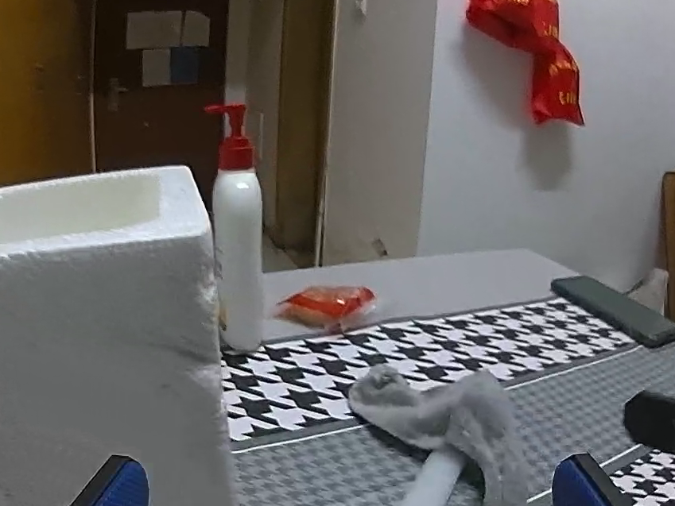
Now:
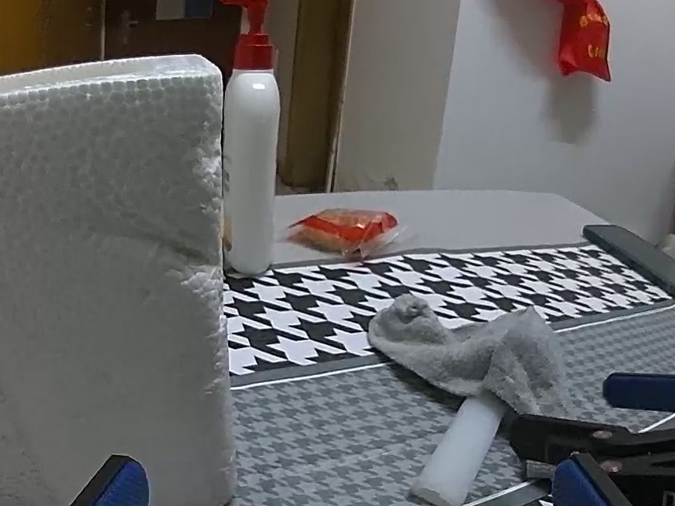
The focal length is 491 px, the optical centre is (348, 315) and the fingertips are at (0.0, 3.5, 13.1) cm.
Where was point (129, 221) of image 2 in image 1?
[150, 335]
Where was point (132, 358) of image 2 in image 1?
[156, 433]
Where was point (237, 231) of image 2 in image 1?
[231, 313]
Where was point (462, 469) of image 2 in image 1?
out of view
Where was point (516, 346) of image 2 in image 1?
[471, 404]
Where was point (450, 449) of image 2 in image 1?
[417, 494]
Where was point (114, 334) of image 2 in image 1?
[143, 417]
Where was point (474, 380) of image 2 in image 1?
[437, 436]
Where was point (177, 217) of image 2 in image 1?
[186, 332]
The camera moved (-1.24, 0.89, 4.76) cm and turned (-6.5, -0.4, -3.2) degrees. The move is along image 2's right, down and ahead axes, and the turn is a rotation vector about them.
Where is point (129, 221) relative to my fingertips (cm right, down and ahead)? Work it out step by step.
In image 1: (150, 335)
Lens distortion: too large to triangulate
Depth by eye ≈ 11.1 cm
Right of the camera ≈ -5.4 cm
Down from the camera ≈ -2.3 cm
From the fingertips = (right, down, depth) − fingertips = (-5.4, -2.3, 11.1) − (0.0, 3.5, 13.1) = (-5.4, -5.8, -2.0) cm
Would closing now pinch that exact spot? no
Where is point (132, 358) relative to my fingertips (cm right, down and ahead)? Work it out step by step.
In image 1: (156, 433)
Lens distortion: too large to triangulate
Depth by eye ≈ 13.2 cm
Right of the camera ≈ -6.3 cm
Down from the camera ≈ 1.3 cm
From the fingertips = (right, down, depth) − fingertips = (-6.3, 1.3, 13.2) − (0.0, 3.5, 13.1) = (-6.3, -2.2, 0.1) cm
Would closing now pinch that exact spot? no
